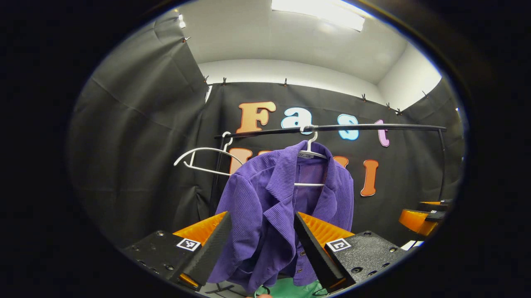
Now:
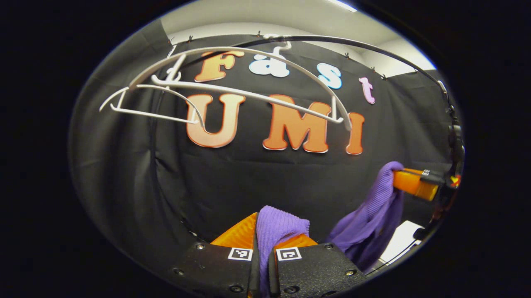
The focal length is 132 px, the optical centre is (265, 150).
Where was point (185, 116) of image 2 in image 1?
[228, 165]
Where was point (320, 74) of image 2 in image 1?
[340, 128]
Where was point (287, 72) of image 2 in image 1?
hidden
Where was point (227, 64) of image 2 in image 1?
[262, 120]
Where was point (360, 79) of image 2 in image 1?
[375, 123]
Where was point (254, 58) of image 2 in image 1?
[285, 115]
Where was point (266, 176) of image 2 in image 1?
hidden
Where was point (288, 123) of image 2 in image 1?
hidden
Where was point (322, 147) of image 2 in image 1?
hidden
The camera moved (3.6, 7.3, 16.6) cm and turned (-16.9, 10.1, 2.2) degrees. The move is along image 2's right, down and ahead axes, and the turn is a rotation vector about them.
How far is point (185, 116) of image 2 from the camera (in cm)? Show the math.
Match in image 1: (228, 165)
Lens distortion: too large to triangulate
Estimated depth ≈ 59.5 cm
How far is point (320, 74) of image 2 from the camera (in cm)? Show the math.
Match in image 1: (340, 128)
Lens distortion: too large to triangulate
Estimated depth ≈ 59.3 cm
